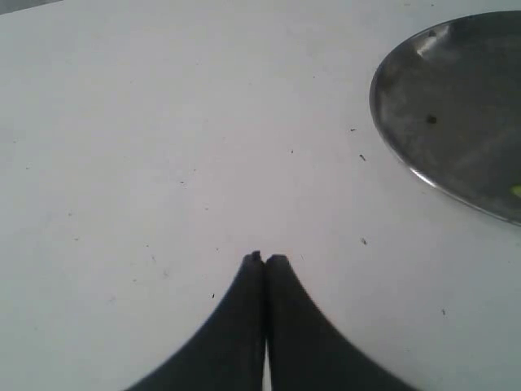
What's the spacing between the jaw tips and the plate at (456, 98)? Distance is 27.2 centimetres.
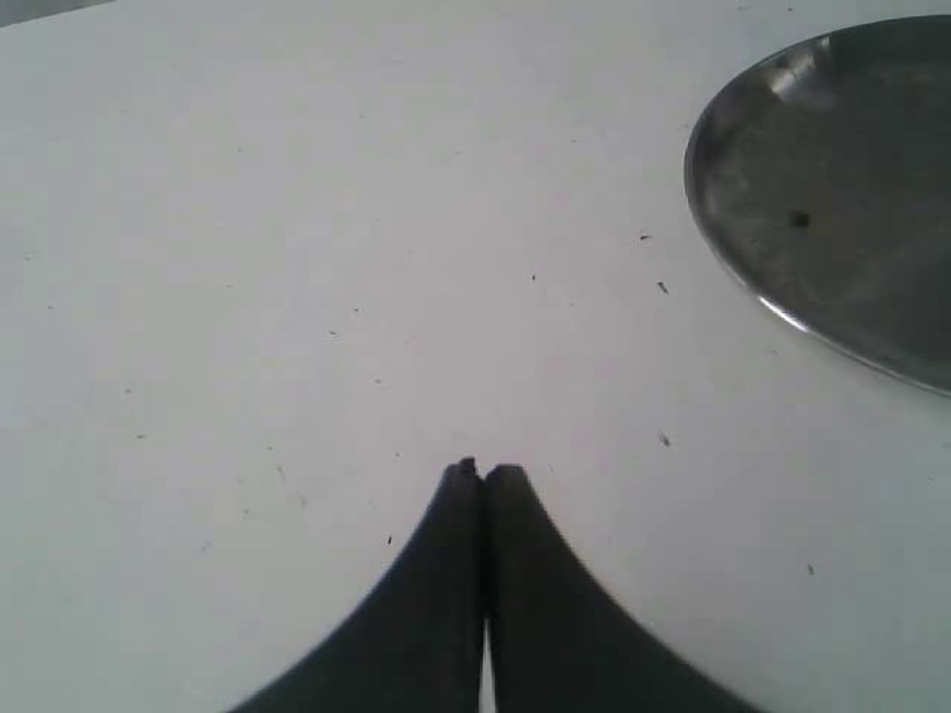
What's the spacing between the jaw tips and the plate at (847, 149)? Distance is 29.2 centimetres.
